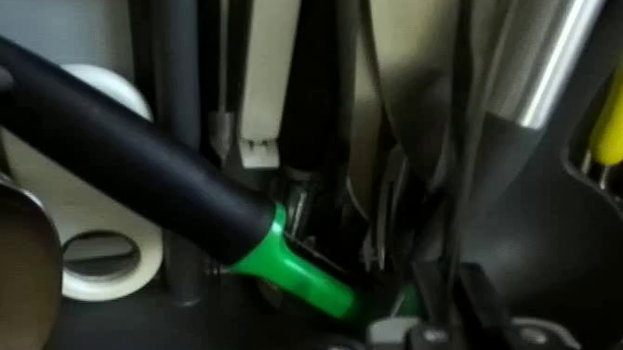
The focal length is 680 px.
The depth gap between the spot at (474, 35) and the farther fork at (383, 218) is 4.6 cm.
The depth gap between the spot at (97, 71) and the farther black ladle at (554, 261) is 4.7 cm.
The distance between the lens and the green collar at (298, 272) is 23.8 cm.
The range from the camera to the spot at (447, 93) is 23.0 cm.
